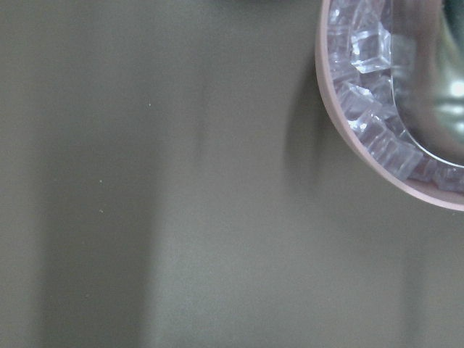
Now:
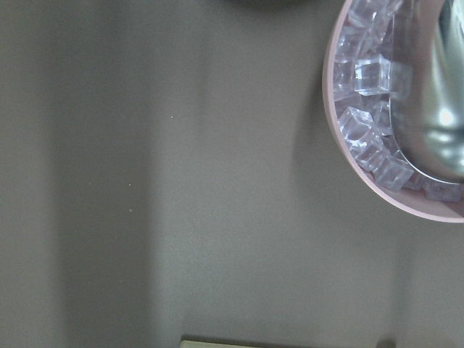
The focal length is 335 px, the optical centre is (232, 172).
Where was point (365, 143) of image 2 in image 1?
[365, 125]
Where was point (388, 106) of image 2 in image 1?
[390, 81]
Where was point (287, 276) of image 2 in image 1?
[281, 291]
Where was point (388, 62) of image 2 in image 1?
[388, 34]
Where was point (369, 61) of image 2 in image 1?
[366, 34]
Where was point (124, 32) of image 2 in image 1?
[101, 15]
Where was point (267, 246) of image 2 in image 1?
[258, 256]
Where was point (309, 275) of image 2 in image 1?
[307, 290]
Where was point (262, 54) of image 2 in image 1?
[251, 39]
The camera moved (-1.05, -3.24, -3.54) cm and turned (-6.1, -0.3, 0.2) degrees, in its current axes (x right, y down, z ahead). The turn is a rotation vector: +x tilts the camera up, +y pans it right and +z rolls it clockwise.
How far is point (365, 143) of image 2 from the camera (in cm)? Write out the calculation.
Same point in image 1: (365, 125)
Lens distortion: small
Without the rotation = (365, 125) rotated by (6.1, 0.3, -0.2) degrees = (370, 87)
Disparity in y = 87 - 143 = -56 px
Pixels from centre = 87 - 172 = -85 px
Depth = (focal length * move down - pixels from centre * move ahead) / disparity = (335 * (-3.24) - (-85) * (-3.54)) / (-56) = (-1085.4 - 300.9) / (-56) = -1386.3 / (-56) = 24.8 cm
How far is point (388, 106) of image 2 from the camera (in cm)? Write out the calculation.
Same point in image 1: (390, 81)
Lens distortion: small
Without the rotation = (390, 81) rotated by (6.1, 0.3, -0.2) degrees = (397, 41)
Disparity in y = 41 - 106 = -65 px
Pixels from centre = 41 - 172 = -131 px
Depth = (focal length * move down - pixels from centre * move ahead) / disparity = (335 * (-3.24) - (-131) * (-3.54)) / (-65) = (-1085.4 - 463.74) / (-65) = -1549.14 / (-65) = 23.8 cm
